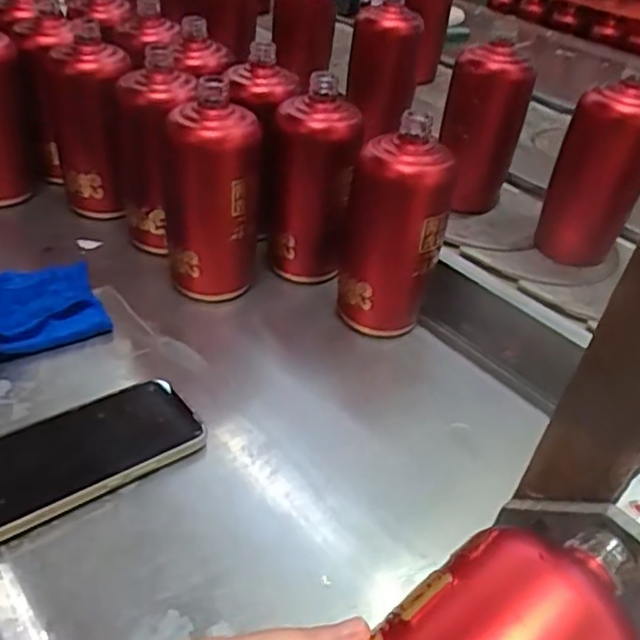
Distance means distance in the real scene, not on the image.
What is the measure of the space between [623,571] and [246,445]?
257 mm

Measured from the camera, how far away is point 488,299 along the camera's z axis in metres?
0.61

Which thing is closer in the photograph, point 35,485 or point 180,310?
point 35,485

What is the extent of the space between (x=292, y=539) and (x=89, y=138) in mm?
419

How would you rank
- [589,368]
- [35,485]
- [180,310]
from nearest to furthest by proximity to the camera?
[589,368] < [35,485] < [180,310]

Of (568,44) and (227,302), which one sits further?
(568,44)

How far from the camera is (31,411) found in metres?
0.45

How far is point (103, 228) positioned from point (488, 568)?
52.8 centimetres

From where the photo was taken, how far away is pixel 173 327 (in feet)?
1.80

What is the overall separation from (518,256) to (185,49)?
38.7 centimetres

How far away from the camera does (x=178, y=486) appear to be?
16.74 inches

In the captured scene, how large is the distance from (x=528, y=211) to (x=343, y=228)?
29.1 centimetres

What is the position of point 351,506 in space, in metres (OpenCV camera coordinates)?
(0.021, 0.126, 0.430)

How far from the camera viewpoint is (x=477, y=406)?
524 millimetres

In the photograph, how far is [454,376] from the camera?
55.3 centimetres

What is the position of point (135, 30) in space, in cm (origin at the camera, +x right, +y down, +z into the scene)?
(-19.0, -29.8, 65.8)

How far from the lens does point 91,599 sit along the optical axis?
0.36 meters

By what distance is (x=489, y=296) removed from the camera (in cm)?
60.5

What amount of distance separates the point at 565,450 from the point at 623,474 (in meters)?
0.03

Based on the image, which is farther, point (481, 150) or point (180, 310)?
point (481, 150)

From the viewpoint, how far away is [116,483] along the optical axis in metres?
0.41

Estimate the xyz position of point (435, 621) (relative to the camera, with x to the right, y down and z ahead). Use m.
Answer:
(0.044, 0.115, 0.245)

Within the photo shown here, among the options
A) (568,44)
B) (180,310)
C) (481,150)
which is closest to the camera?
(180,310)
